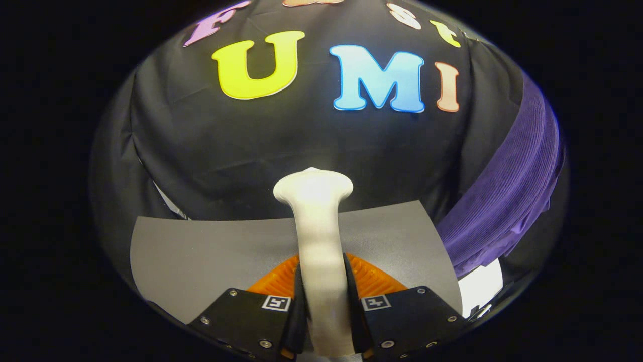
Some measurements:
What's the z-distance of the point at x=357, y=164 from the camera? 66.1 cm or so.
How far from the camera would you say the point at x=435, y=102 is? It's 48.4 cm away.
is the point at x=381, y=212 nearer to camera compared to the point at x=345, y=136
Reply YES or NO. YES.
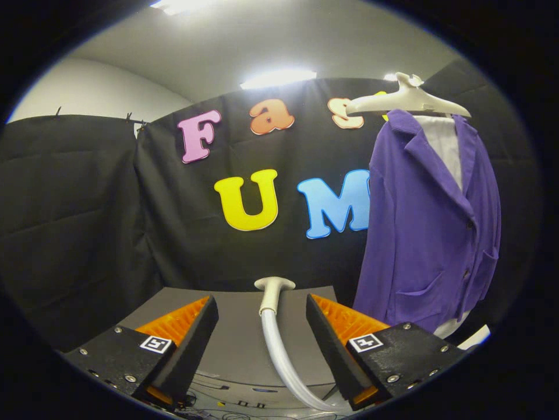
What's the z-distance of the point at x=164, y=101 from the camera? 147.3 cm or so.
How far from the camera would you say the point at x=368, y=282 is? It's 34.4 cm away.
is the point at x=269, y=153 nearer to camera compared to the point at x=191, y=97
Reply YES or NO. YES.
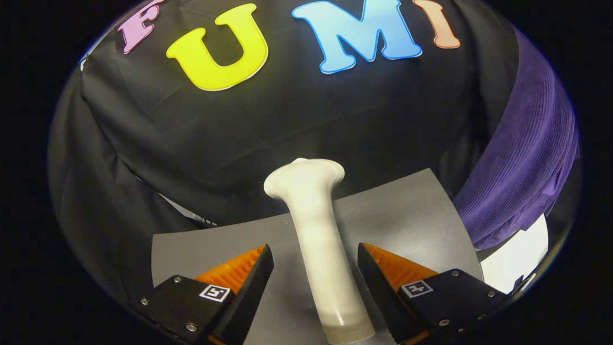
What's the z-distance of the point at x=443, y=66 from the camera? 41.0 cm or so.
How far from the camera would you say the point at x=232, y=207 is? It's 80.8 cm away.
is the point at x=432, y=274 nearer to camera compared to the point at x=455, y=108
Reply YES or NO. YES.
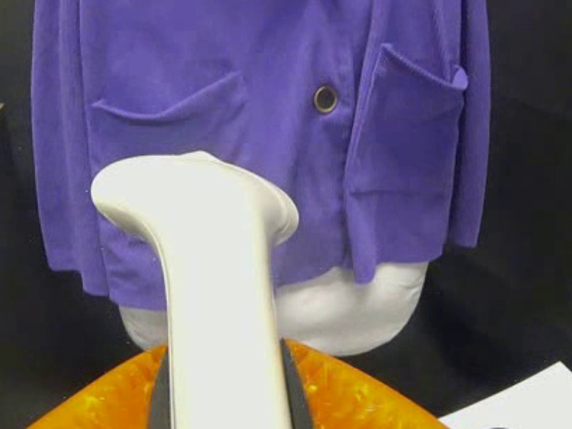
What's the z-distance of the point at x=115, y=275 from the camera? 39.6 cm or so.
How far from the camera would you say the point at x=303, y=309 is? It's 45.2 cm away.
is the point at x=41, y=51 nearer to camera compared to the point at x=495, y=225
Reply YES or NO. YES.
